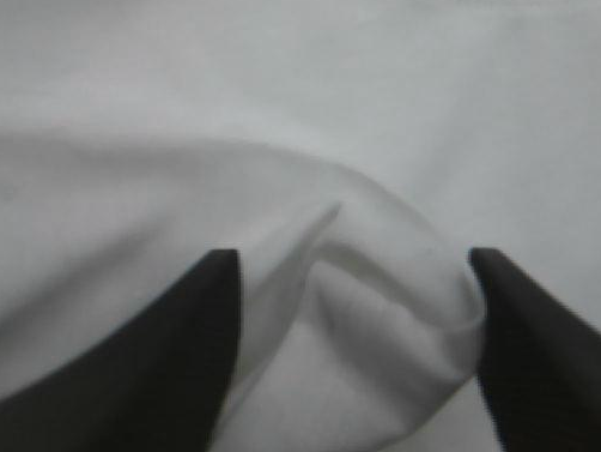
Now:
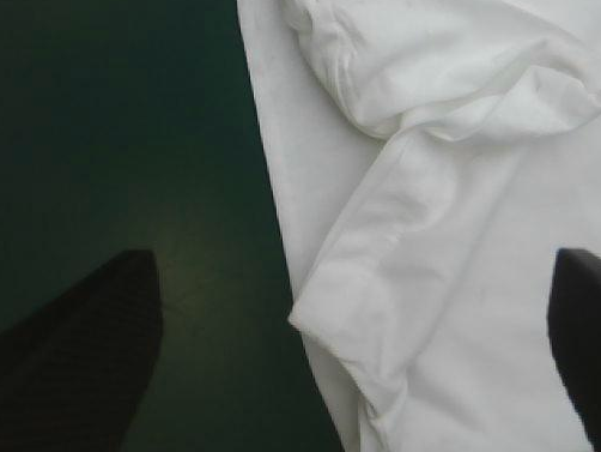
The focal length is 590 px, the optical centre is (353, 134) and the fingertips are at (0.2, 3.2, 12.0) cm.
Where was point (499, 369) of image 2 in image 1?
out of view
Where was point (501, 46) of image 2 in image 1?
[249, 234]
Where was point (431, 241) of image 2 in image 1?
out of view
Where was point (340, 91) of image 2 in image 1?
out of view
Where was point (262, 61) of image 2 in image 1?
out of view
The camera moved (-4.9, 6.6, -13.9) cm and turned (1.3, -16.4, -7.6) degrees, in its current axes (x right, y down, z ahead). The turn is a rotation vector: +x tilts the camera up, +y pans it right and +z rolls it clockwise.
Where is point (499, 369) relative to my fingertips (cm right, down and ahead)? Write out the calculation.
In image 1: out of view, so can't triangulate
Depth ≈ 26.7 cm
Right of the camera = (x − centre x) × depth / focal length = (499 − 353) × 26.7 / 590 = 6.6 cm
Down from the camera = (y − centre y) × depth / focal length = (369 − 134) × 26.7 / 590 = 10.6 cm
From the fingertips = (right, down, depth) − fingertips = (6.6, 10.6, 26.7) − (0.2, 3.2, 12.0) = (6.4, 7.4, 14.7) cm
If I closed now, would that point be between the fingertips? no
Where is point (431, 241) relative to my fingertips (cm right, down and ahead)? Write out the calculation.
In image 1: out of view, so can't triangulate
Depth ≈ 25.2 cm
Right of the camera = (x − centre x) × depth / focal length = (431 − 353) × 25.2 / 590 = 3.3 cm
Down from the camera = (y − centre y) × depth / focal length = (241 − 134) × 25.2 / 590 = 4.6 cm
From the fingertips = (right, down, depth) − fingertips = (3.3, 4.6, 25.2) − (0.2, 3.2, 12.0) = (3.1, 1.4, 13.2) cm
If I closed now, would that point be between the fingertips? no
